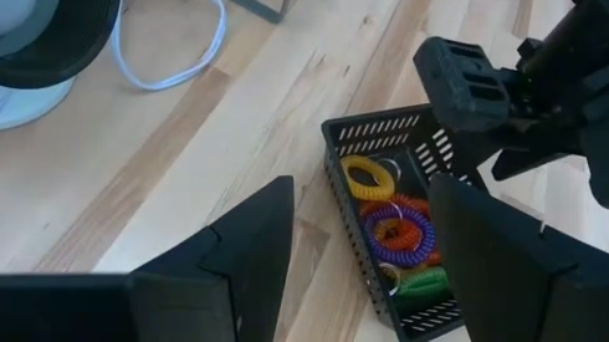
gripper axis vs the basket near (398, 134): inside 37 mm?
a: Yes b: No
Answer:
b
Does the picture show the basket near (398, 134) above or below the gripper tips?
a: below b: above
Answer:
b
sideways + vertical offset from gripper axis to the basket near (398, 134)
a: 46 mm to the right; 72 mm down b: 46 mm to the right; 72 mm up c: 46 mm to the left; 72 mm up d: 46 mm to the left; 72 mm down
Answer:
a
